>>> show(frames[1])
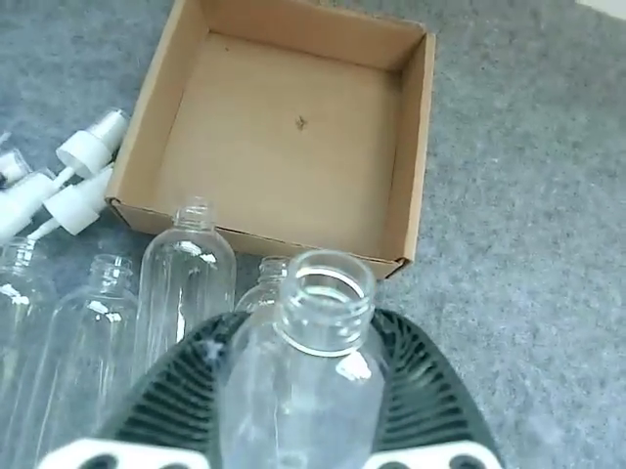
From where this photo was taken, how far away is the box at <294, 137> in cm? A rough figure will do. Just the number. 28
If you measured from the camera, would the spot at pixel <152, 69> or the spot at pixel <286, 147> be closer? spot at pixel <152, 69>
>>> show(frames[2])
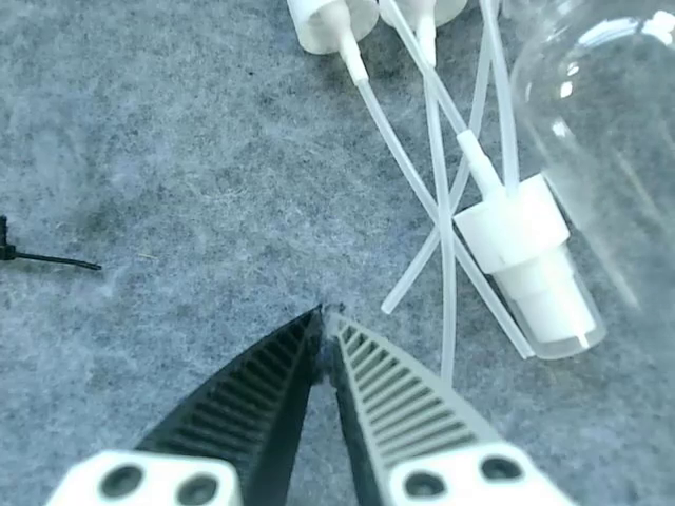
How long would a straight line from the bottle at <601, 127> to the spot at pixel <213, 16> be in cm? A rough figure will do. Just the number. 11
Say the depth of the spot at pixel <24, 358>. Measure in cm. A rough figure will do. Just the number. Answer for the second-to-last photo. 22
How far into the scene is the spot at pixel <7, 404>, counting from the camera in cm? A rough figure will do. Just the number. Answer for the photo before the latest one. 21
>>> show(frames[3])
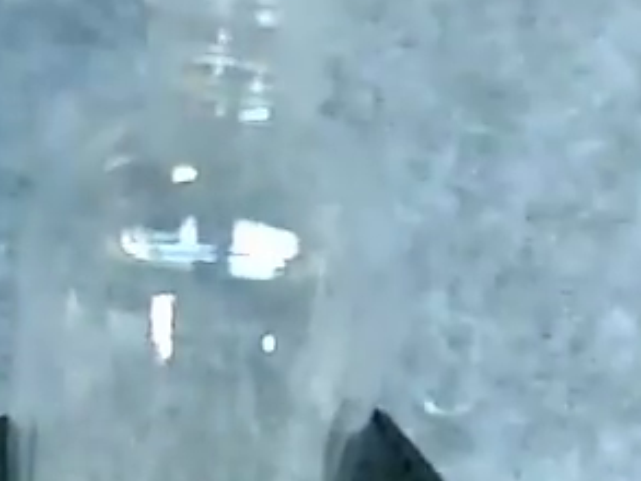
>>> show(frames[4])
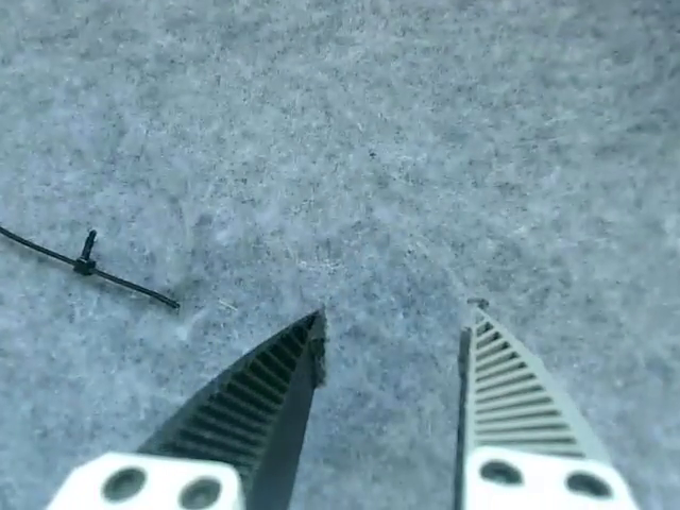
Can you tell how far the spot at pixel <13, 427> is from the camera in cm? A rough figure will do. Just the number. 15
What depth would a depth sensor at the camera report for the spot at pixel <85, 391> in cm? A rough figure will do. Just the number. 15
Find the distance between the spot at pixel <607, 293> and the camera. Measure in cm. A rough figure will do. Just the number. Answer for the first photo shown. 27
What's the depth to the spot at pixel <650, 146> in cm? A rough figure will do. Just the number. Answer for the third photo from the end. 12
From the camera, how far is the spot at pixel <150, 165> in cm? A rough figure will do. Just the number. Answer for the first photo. 24
